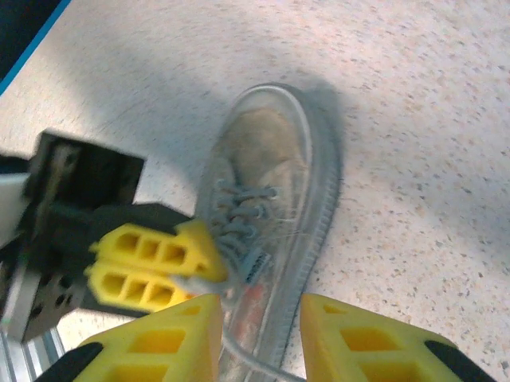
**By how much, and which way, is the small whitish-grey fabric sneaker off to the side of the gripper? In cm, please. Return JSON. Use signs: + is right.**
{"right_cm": 0.5}

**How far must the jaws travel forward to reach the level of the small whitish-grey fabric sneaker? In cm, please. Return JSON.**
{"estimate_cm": 11.8}

